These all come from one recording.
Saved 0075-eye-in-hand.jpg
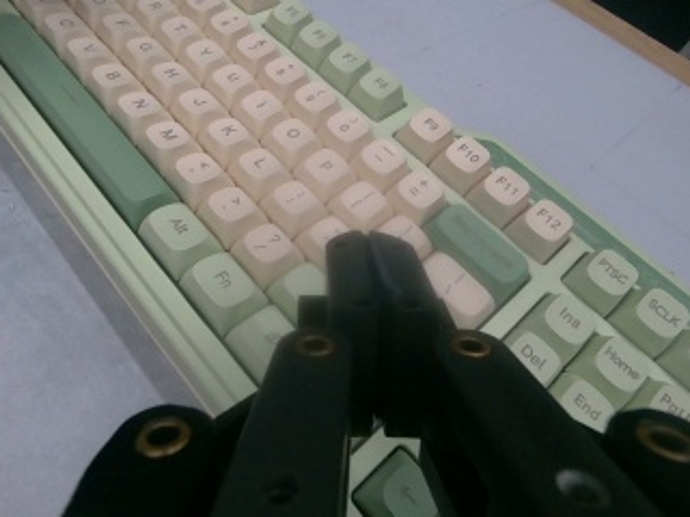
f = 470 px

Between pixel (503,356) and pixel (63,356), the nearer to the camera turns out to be pixel (503,356).
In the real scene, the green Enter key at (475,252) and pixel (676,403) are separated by 7 cm, point to point.
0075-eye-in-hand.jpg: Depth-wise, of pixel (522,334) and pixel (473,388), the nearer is pixel (473,388).
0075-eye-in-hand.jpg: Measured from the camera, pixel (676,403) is 14 cm away.
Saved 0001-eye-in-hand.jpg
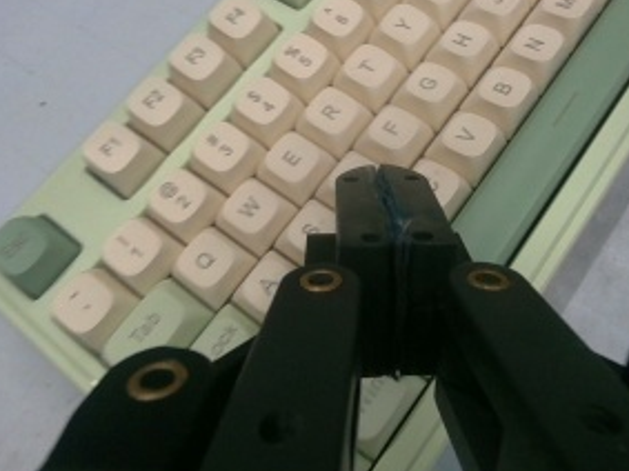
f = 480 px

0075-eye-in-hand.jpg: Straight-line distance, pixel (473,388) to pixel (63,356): 13 cm.
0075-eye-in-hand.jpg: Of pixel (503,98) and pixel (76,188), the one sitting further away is pixel (503,98).
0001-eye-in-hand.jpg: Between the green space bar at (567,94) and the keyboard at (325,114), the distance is 7 cm.
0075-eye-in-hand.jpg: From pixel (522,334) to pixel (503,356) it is 8 cm.
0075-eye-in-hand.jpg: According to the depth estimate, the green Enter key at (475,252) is 16 cm from the camera.
